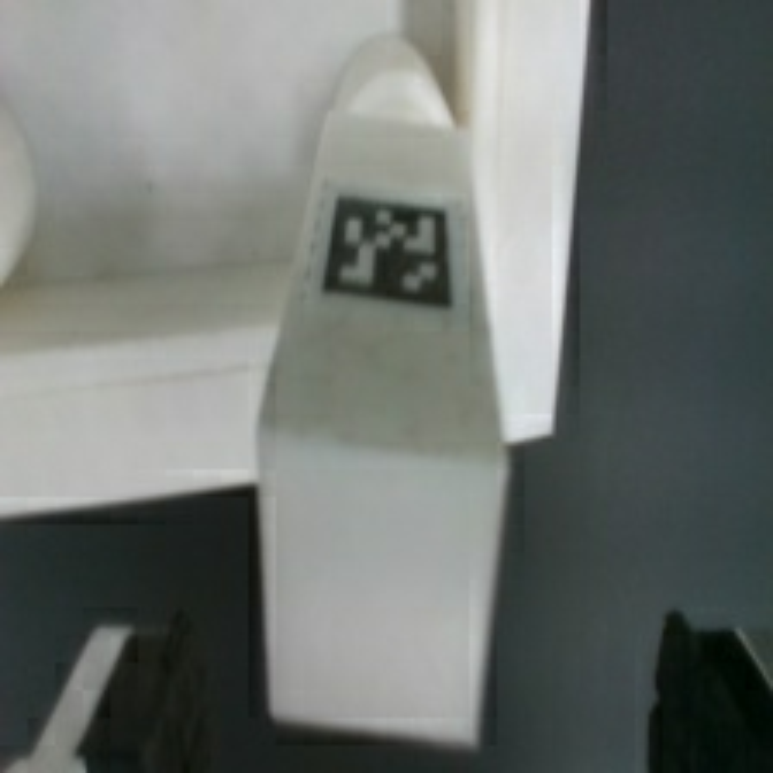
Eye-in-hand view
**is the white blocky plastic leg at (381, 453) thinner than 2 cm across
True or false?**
false

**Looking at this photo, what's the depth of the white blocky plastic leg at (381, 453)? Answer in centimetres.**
6.7 cm

